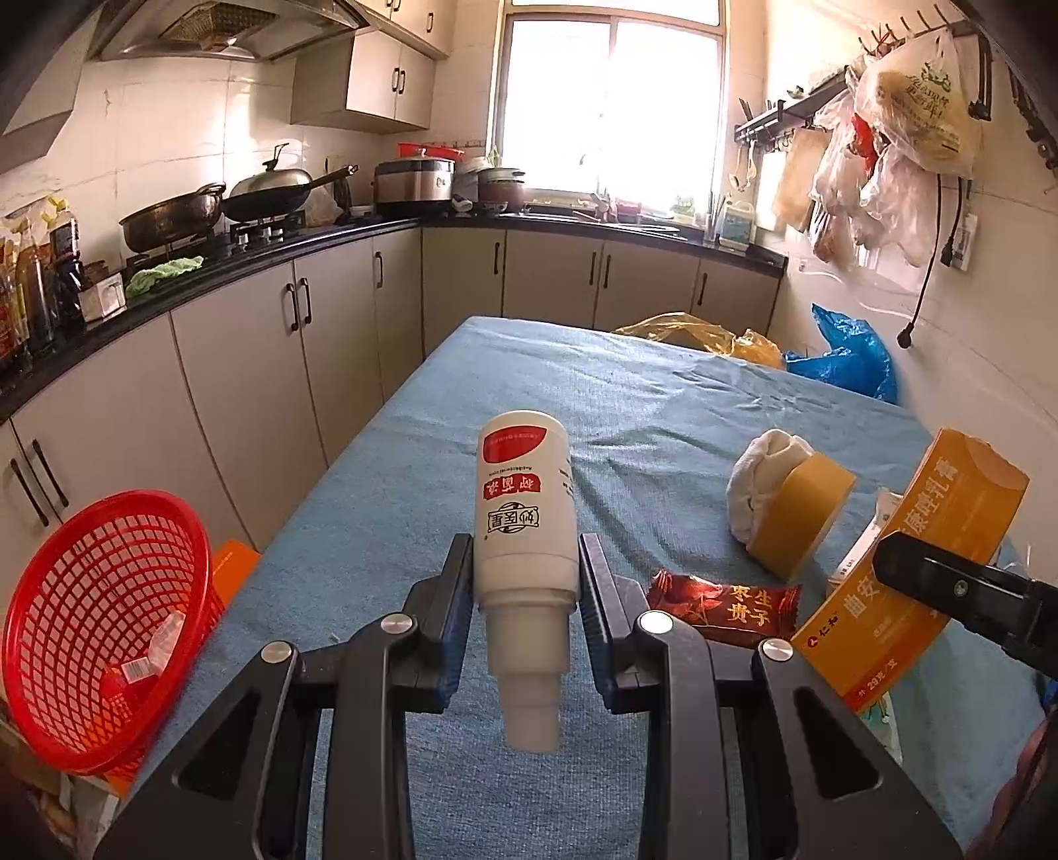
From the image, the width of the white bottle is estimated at 2.7 centimeters.
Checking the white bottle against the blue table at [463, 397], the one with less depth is the white bottle.
